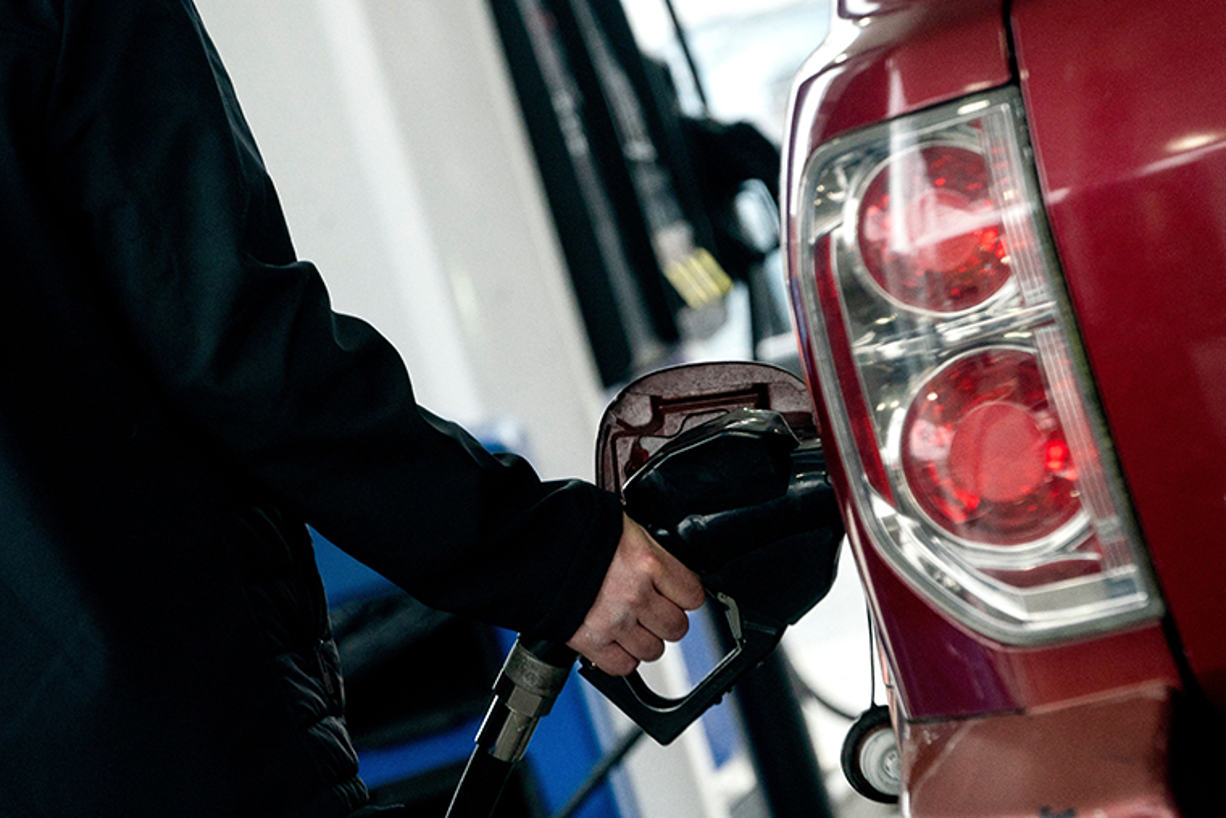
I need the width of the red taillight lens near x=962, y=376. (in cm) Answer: Around 16.1cm.
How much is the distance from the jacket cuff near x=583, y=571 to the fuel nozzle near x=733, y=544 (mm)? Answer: Around 116mm.
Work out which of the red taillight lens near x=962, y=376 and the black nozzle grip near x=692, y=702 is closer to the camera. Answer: The red taillight lens.
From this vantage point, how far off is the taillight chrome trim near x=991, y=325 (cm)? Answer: Around 128.4cm.
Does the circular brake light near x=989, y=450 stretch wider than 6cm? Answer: Yes.
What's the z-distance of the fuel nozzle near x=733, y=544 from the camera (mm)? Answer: Around 1515mm.
